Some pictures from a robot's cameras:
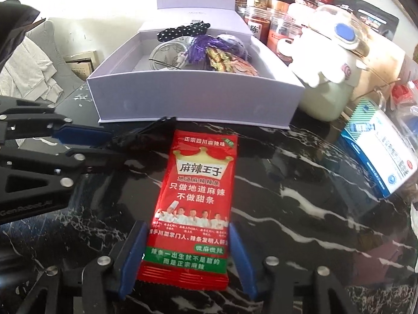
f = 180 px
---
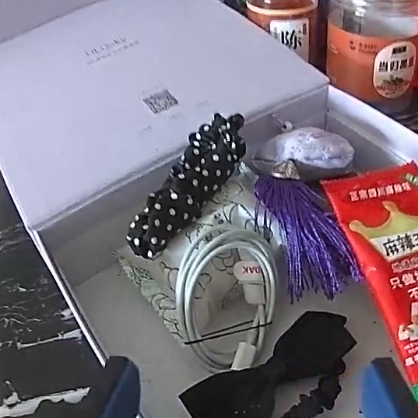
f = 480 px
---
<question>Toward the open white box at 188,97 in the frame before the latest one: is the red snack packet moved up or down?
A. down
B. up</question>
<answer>B. up</answer>
